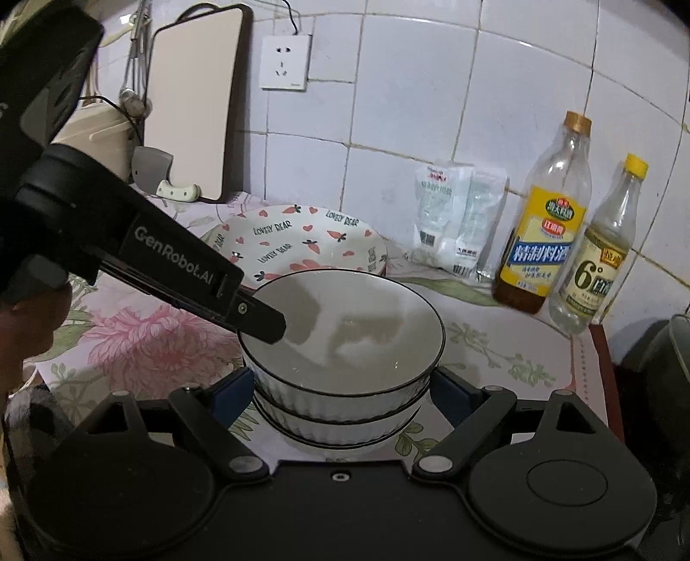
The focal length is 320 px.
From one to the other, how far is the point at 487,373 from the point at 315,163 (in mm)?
390

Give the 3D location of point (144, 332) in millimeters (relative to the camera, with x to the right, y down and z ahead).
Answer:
(-201, 34, 284)

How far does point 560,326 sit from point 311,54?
1.715 ft

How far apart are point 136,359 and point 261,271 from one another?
163 millimetres

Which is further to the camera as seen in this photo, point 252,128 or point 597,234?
point 252,128

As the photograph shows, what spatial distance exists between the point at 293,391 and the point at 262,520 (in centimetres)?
7.9

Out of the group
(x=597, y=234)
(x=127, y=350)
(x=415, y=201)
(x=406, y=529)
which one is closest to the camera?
(x=406, y=529)

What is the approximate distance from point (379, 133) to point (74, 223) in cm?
42.0

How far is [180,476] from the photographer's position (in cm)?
4.8

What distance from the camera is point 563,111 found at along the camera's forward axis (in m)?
0.271

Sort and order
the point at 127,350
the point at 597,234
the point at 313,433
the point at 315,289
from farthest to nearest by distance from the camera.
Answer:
1. the point at 597,234
2. the point at 127,350
3. the point at 315,289
4. the point at 313,433

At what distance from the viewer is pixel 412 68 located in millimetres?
332

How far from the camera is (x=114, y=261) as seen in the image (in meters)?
0.083

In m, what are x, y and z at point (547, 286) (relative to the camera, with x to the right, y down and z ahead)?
(0.264, -0.016, 0.347)

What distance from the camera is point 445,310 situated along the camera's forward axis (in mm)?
361

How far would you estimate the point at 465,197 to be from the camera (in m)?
0.371

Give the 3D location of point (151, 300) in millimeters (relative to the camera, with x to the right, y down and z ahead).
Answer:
(-216, 3, 322)

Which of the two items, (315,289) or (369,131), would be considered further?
(369,131)

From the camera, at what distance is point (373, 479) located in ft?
0.178

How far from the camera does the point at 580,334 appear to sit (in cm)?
35.1

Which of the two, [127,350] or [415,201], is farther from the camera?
[415,201]

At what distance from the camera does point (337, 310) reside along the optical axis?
198 millimetres

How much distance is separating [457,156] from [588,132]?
18.2cm
